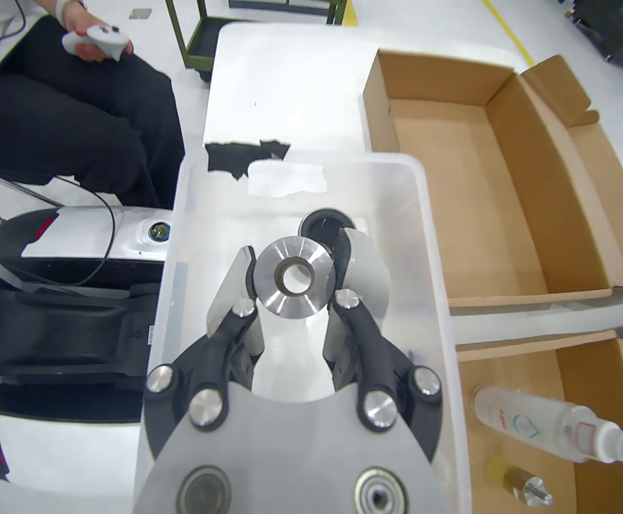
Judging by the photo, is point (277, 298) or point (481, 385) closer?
point (277, 298)

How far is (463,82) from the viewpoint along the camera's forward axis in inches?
12.28

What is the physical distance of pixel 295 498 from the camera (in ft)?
0.140

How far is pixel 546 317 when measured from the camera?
25.3cm

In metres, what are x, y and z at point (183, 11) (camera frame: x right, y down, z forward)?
(-0.721, -1.418, 1.278)

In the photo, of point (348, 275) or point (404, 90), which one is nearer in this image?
point (348, 275)

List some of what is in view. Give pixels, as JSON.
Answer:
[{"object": "metal ring", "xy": [293, 291]}]

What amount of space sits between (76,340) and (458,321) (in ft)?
2.318

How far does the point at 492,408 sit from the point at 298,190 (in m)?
0.274

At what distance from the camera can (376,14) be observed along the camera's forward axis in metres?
1.427

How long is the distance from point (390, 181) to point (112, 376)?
26.59 inches

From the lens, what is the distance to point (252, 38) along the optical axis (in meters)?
0.377

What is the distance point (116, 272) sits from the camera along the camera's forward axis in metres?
0.507

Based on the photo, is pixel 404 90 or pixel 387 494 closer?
pixel 387 494

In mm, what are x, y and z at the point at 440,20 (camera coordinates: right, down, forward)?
(947, -1574, 1459)

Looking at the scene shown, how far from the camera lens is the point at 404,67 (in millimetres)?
295

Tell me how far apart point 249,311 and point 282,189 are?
0.167 metres

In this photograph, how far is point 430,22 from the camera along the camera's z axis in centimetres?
144.0
